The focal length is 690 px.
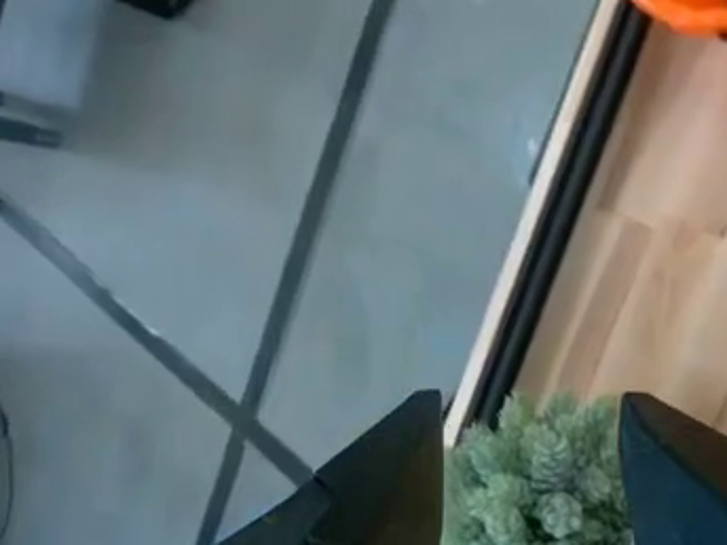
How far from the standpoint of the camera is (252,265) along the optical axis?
6.618 ft

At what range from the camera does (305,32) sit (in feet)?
6.305

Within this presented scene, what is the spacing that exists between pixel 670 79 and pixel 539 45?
1.076m

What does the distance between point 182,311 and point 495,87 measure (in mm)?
1235

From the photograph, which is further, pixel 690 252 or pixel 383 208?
pixel 383 208

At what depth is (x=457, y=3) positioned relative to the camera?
157.4 cm

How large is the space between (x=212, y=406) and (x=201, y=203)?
61.3cm

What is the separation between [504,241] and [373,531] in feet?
4.635

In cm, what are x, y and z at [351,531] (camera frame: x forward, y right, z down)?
(6.3, -0.1, 2.4)

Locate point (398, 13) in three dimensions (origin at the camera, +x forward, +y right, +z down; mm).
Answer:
(1696, 90, -629)

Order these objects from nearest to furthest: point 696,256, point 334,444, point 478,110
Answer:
point 696,256, point 478,110, point 334,444

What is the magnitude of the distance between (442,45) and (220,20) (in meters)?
0.873

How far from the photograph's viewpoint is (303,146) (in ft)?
6.237

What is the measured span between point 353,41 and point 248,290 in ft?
2.437

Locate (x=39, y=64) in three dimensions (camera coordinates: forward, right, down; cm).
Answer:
(291.8, -124.4, -80.8)

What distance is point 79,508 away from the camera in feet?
8.461

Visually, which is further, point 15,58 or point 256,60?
point 15,58

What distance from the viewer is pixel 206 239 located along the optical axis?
217.1 cm

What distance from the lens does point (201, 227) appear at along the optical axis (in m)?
2.184

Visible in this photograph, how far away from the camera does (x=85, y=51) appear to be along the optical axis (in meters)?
2.698

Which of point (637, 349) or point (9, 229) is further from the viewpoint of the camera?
point (9, 229)

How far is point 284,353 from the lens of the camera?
6.239ft

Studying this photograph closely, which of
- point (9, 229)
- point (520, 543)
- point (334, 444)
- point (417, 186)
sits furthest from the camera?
point (9, 229)
